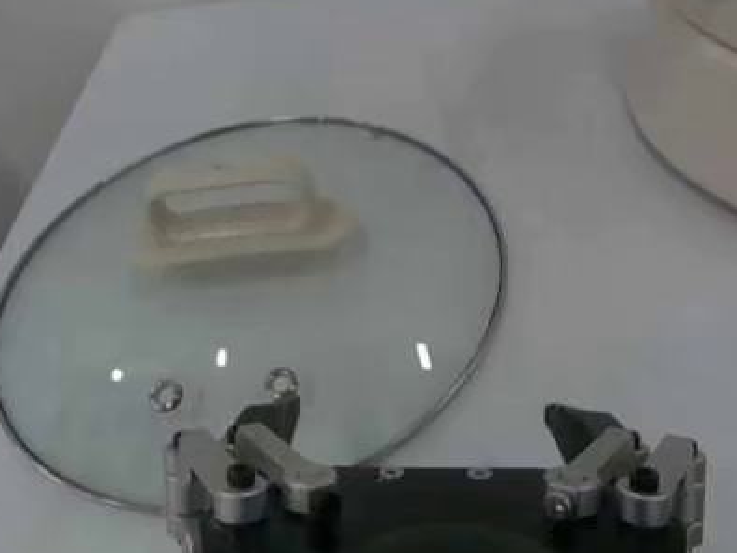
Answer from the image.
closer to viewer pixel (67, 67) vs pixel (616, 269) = pixel (616, 269)
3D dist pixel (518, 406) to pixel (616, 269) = 10.2 centimetres
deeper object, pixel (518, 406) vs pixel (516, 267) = pixel (516, 267)
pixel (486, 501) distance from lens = 14.9 centimetres
